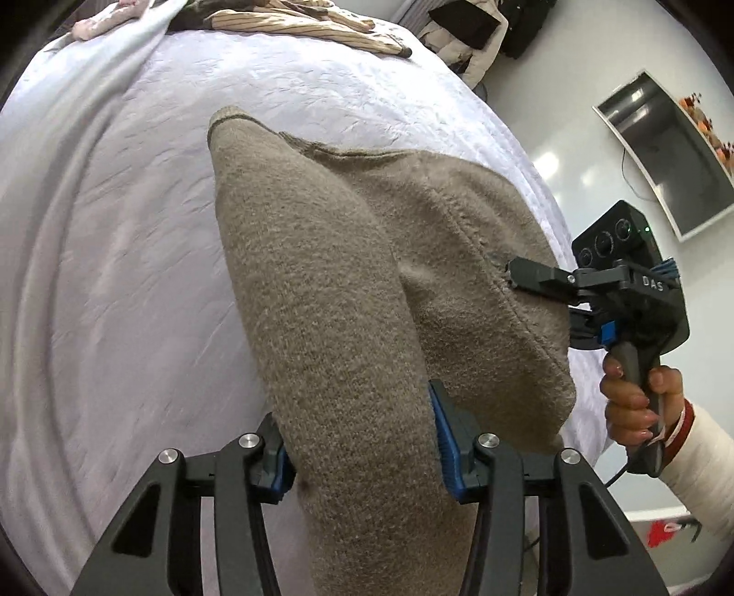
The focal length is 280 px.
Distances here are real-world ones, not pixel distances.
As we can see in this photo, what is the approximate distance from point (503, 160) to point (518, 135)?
1109mm

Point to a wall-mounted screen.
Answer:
(664, 146)

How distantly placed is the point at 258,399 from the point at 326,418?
0.601ft

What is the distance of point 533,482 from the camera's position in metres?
0.060

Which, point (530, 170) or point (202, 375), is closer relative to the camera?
point (202, 375)

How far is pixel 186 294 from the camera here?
9.26 inches

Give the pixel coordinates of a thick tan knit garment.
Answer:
(348, 293)

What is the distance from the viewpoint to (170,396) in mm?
199

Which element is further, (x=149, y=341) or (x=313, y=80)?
(x=313, y=80)

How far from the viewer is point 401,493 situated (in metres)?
0.077

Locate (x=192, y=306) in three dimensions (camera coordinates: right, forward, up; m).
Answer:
(-0.166, 0.234, 0.005)

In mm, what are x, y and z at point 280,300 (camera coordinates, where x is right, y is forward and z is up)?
(-27, 86, 4)

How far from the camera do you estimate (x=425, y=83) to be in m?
0.607

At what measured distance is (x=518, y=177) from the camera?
58.5cm

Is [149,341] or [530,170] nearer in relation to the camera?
[149,341]

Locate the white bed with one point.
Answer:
(114, 274)

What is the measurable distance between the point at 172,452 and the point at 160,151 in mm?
398

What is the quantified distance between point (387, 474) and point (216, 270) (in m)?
0.255

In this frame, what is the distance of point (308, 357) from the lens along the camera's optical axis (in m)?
0.082

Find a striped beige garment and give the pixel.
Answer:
(312,23)

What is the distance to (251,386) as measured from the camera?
234 millimetres
